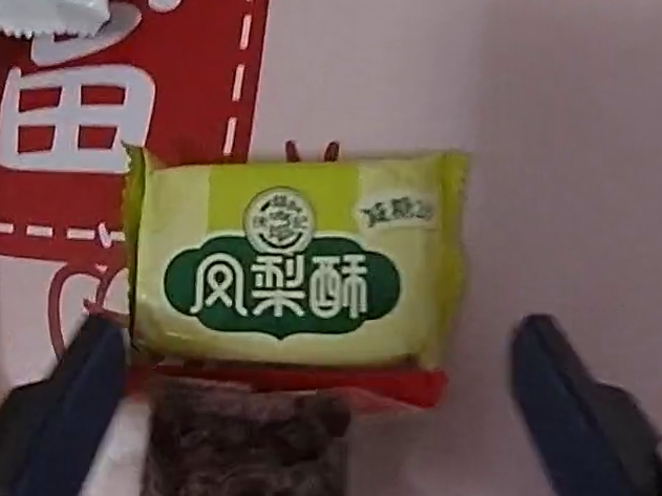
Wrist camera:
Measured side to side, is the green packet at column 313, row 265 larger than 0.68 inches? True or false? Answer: true
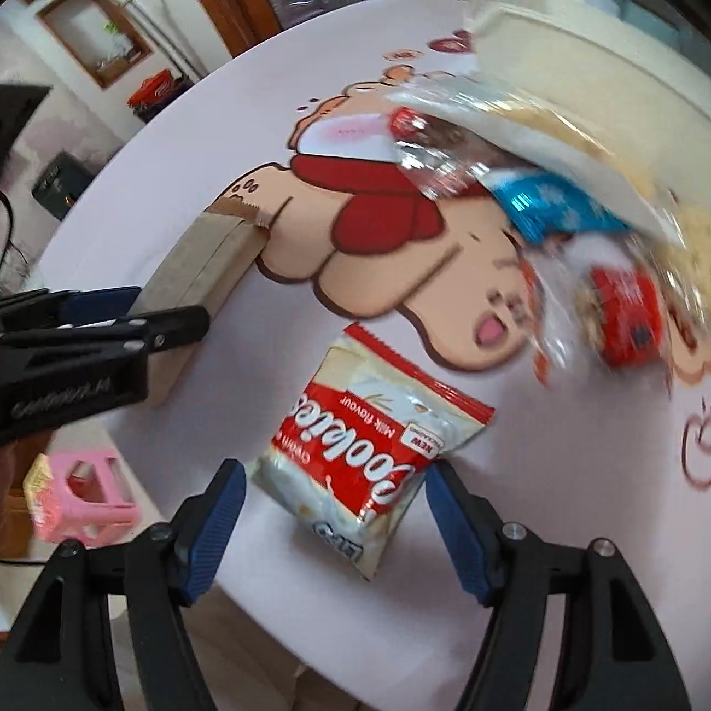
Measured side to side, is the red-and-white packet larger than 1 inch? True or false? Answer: true
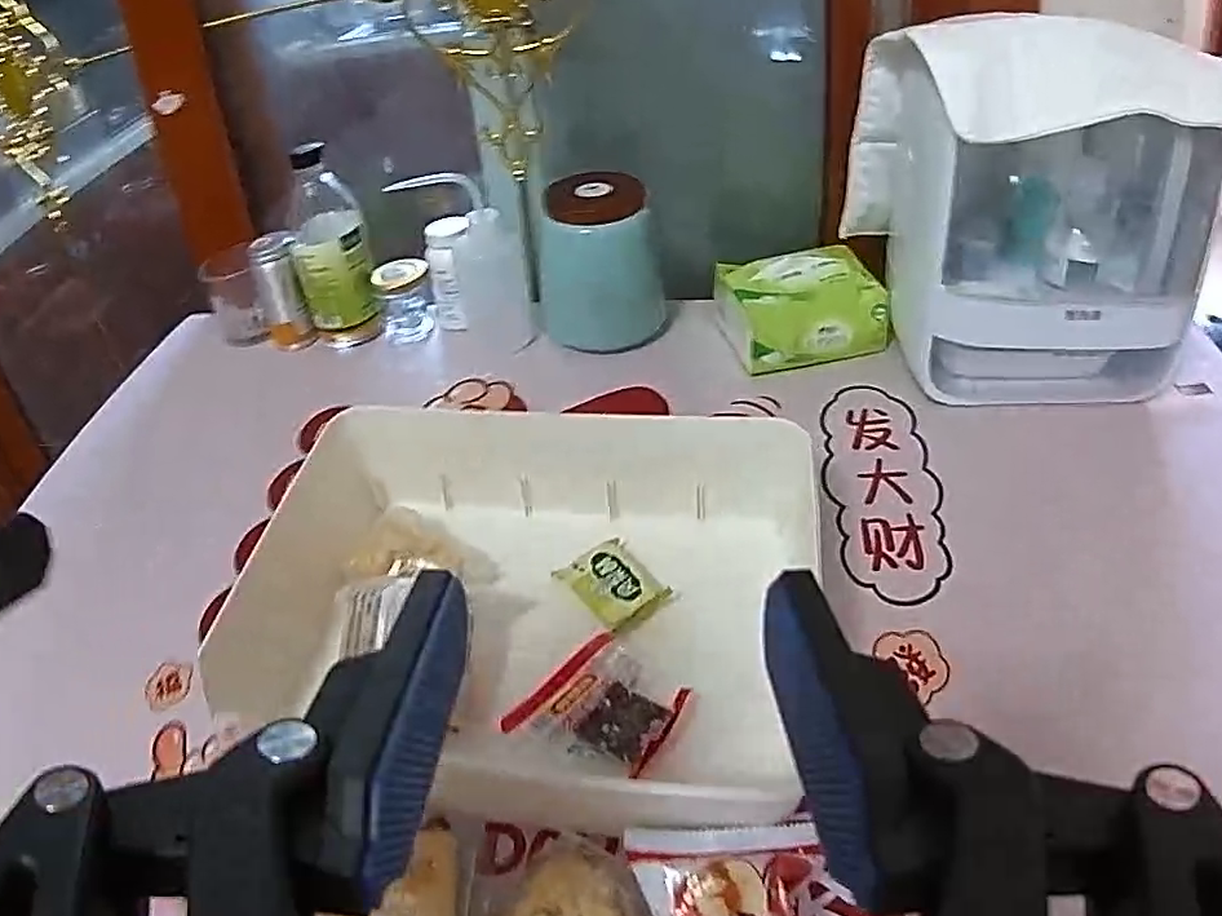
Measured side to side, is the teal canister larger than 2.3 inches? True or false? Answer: true
